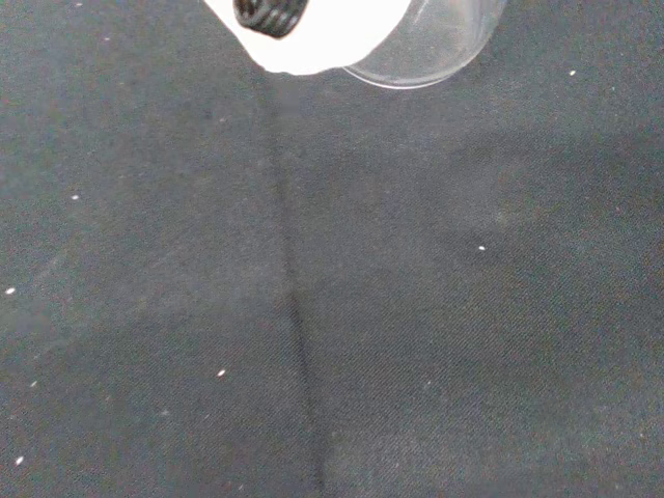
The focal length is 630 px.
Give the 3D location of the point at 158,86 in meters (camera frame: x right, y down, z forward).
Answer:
(-0.062, -0.058, 0.225)

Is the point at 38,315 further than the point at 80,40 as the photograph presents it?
No

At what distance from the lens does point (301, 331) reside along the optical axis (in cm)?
19.5

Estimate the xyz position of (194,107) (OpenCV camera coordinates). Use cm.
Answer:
(-4.9, -5.0, 22.2)

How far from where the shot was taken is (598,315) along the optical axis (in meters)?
0.194

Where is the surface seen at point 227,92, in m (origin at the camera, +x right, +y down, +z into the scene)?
(-0.038, -0.055, 0.223)

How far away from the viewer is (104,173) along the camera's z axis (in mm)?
215

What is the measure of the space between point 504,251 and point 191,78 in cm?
12.4

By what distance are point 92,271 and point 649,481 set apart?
0.581 feet

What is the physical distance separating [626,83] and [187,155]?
0.152 m

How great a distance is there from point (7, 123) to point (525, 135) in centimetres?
17.8

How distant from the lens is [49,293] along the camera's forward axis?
202 mm

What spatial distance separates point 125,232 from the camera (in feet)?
0.681

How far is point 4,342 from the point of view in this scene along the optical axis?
0.647ft

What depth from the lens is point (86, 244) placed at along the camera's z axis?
207mm

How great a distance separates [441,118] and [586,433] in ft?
0.358

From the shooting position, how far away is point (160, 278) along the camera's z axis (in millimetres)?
202

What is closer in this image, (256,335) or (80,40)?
(256,335)

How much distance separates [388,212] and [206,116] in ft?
0.235

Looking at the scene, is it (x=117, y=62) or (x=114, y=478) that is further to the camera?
(x=117, y=62)

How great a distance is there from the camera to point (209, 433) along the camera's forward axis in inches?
7.36
